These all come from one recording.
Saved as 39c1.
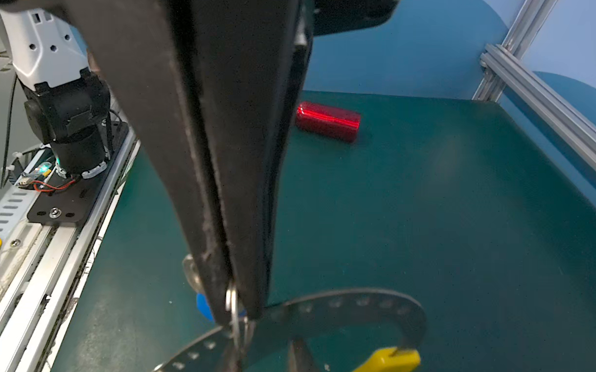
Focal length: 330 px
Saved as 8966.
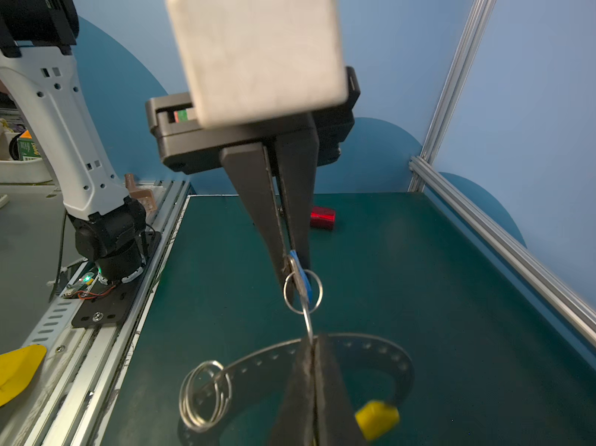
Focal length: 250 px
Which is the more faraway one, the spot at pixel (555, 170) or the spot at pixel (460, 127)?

The spot at pixel (460, 127).

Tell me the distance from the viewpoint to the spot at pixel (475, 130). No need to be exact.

62 centimeters.

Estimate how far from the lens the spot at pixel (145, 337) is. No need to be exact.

41 centimeters.

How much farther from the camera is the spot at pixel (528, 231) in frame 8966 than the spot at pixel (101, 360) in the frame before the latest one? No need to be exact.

22 centimeters.

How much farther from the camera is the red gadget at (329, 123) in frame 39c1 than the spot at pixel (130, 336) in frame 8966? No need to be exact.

16 centimeters.

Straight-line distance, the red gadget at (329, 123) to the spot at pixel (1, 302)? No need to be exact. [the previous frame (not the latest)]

50 centimeters.

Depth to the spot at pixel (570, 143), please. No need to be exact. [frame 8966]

43 centimeters.

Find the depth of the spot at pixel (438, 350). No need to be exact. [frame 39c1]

37 centimeters.

